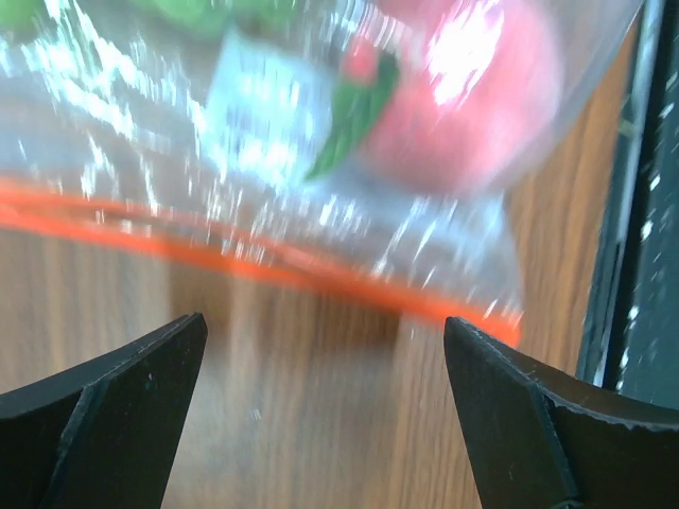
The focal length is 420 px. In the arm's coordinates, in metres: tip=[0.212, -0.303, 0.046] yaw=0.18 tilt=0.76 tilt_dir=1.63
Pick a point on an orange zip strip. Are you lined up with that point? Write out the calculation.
Orange zip strip: at (32, 207)
Where the gripper would land if lowered vertically: (317, 306)
Offset right in the picture ≈ -0.111 m
Offset up in the picture ≈ 0.043 m
Picture right, in the arm's axes = (cos(yaw), sin(yaw)) = (cos(0.18), sin(0.18)) = (0.984, 0.179)
Picture up, in the arm's axes = (-sin(yaw), cos(yaw)) = (-0.179, 0.984)
Move = offset right × picture right + offset up × picture up = -0.111 × (0.984, 0.179) + 0.043 × (-0.179, 0.984) = (-0.117, 0.022) m
Goal = tip + move = (0.212, -0.303) + (-0.117, 0.022) = (0.095, -0.281) m
Distance to move = √((-0.117)² + 0.022²) = 0.119 m
Lined up (within 0.02 m)? 0.119 ≥ 0.02, so no
